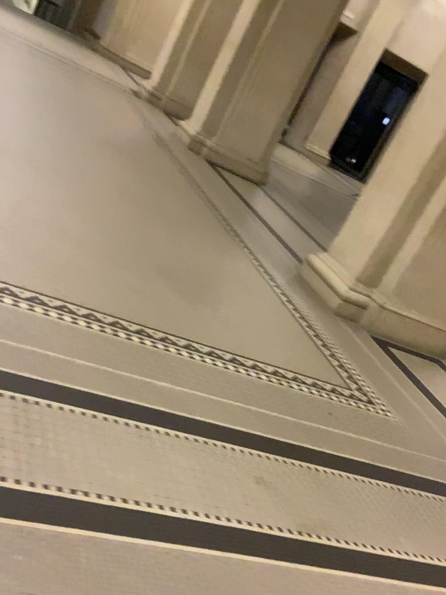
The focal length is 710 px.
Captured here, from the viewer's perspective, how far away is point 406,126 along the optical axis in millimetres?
5071

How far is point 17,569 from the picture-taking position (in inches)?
65.2

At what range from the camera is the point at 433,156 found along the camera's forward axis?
4924 millimetres

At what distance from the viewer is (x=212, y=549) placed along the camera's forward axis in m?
2.10

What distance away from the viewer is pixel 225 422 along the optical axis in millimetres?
2860

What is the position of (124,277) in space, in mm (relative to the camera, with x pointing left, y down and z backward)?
(519, -103, -3789)

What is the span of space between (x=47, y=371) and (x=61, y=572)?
3.17ft

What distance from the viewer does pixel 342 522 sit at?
2.59 meters

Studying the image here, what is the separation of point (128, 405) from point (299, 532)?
766 mm

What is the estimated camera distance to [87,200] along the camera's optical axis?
187 inches

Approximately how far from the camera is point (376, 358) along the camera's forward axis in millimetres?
4608

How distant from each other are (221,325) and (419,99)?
7.51 ft

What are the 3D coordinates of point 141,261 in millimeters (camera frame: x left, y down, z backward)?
(473, -210, -4172)

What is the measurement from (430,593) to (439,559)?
0.93 feet

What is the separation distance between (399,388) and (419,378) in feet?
1.51

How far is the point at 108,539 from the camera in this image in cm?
192

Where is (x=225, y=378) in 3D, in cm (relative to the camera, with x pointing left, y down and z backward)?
(-1, 37, -324)

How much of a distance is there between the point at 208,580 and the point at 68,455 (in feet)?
1.88
